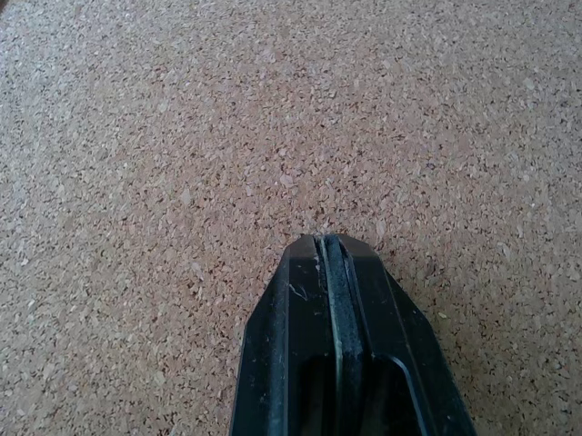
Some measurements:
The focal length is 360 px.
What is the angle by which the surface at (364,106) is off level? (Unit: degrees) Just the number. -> 0
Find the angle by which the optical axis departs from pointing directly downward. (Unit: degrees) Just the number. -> 22
